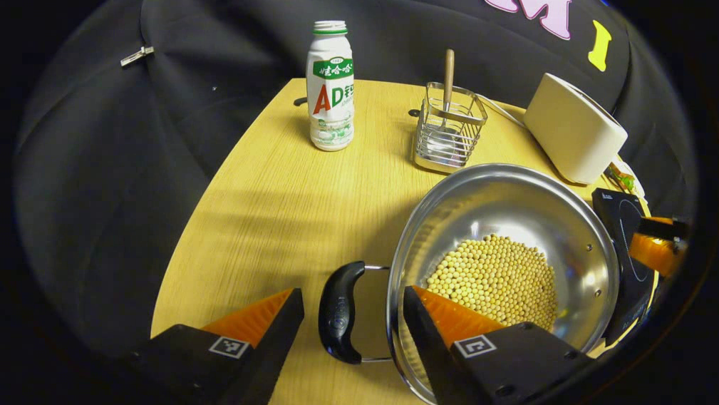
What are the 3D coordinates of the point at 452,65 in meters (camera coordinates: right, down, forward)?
(0.137, -0.218, 0.251)

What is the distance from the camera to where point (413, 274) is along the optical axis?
0.581 feet

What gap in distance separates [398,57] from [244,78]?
0.411m

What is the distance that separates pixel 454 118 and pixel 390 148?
0.117m

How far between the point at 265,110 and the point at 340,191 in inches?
10.04

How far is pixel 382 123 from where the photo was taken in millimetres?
352

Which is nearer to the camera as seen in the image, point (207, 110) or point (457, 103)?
point (457, 103)

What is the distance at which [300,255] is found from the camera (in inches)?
7.77

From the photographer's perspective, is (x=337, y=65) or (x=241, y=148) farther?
(x=241, y=148)

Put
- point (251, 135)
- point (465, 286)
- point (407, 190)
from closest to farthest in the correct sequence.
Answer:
point (465, 286)
point (407, 190)
point (251, 135)

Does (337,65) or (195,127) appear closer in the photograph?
(337,65)

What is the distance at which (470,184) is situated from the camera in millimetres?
189

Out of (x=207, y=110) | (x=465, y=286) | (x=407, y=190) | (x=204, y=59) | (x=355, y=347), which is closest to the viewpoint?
(x=355, y=347)

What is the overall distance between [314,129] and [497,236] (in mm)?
263

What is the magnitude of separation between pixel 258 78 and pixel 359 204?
51.0 cm

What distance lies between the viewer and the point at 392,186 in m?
0.264

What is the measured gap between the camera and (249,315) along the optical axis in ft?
0.323

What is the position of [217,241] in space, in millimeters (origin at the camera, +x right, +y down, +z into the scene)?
(-141, 46, 194)

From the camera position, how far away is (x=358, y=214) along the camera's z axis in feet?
0.767

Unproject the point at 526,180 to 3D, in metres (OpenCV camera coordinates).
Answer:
(0.175, -0.023, 0.191)

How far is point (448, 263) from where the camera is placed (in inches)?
7.82

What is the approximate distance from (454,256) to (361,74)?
0.541 m

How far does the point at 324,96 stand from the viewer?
8.94 inches
